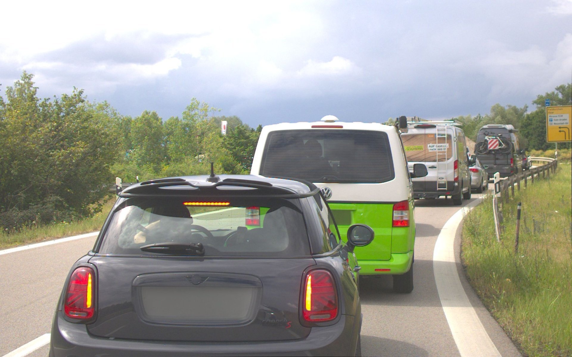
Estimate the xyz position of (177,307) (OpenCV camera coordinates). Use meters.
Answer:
(-0.56, 0.68, 5.31)

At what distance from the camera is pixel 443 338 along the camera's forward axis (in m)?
8.77

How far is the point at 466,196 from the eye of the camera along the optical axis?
30823 millimetres

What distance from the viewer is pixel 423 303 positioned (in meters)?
10.9

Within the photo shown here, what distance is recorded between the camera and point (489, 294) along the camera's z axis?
1170cm

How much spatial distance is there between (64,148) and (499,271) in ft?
73.7

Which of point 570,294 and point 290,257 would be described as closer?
point 290,257

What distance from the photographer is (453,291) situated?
465 inches

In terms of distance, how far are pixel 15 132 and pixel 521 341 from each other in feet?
70.7

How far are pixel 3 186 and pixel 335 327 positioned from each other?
26702 millimetres

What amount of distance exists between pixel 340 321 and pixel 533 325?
4619 millimetres

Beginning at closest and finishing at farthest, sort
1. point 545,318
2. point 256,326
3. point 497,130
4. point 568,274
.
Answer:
point 256,326 < point 545,318 < point 568,274 < point 497,130

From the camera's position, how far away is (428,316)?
33.4 feet

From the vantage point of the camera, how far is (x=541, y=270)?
42.5 ft

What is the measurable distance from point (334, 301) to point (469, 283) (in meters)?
7.56

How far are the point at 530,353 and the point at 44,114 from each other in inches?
1041

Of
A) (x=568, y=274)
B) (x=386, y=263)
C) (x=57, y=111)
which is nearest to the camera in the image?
(x=386, y=263)

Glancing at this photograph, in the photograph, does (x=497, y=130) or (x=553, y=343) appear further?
(x=497, y=130)

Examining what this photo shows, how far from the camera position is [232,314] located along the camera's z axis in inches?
206

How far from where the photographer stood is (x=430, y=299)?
1094 cm

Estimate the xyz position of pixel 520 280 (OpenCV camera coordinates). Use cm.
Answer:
(292, 130, 1259)

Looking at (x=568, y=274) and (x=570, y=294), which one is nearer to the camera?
(x=570, y=294)

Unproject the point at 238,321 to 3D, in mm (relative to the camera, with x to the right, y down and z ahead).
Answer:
(-232, 744, 5219)
